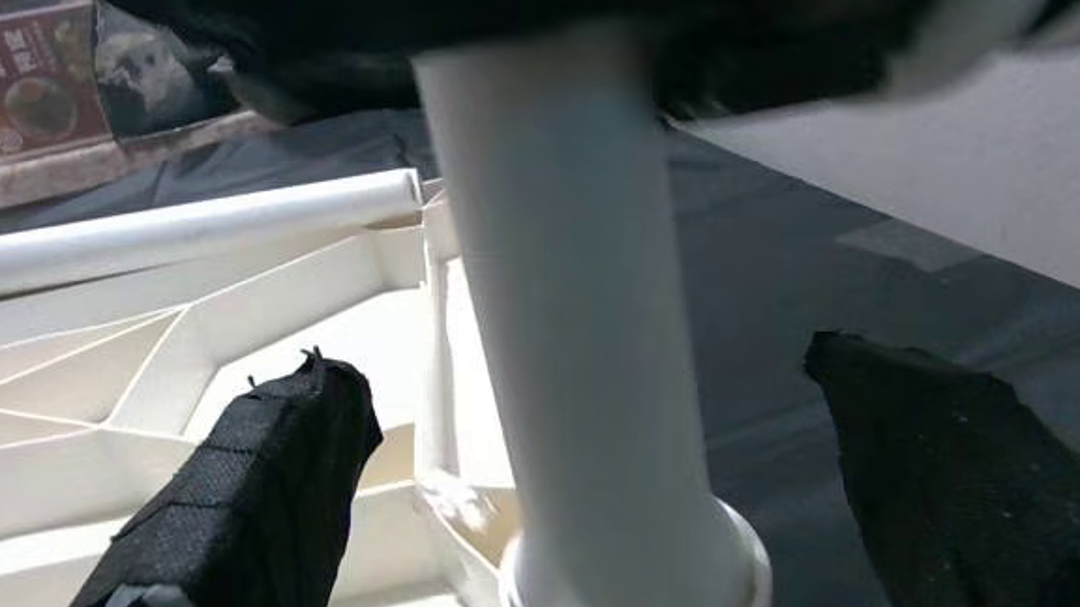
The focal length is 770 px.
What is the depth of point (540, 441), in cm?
12.5
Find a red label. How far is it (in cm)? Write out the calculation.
Position in the image: (27, 72)
Endpoints: (15, 16), (36, 149)
Size in the image = √((36 - 15)² + (149 - 16)²) = 135 px
True size ≈ 17.2 cm
Depth = focal length × true size / size in the image = 770 × 17.2 / 135 = 98.1 cm
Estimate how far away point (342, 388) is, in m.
0.095
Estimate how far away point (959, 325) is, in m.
0.289
